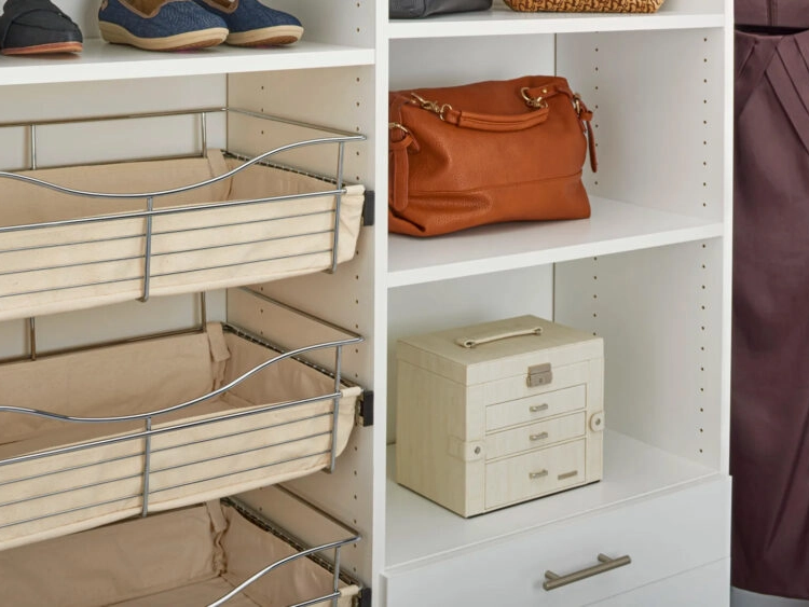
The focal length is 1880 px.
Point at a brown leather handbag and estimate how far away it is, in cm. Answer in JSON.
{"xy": [485, 155], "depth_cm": 253.3}
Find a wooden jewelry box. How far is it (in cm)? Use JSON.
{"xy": [499, 413], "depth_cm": 253.5}
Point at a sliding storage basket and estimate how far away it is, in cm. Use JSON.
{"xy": [105, 231], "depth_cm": 211.3}
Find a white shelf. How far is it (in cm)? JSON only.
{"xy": [109, 65], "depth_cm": 207.6}
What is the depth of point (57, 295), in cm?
209.9
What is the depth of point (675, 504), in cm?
260.7
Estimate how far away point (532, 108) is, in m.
2.614
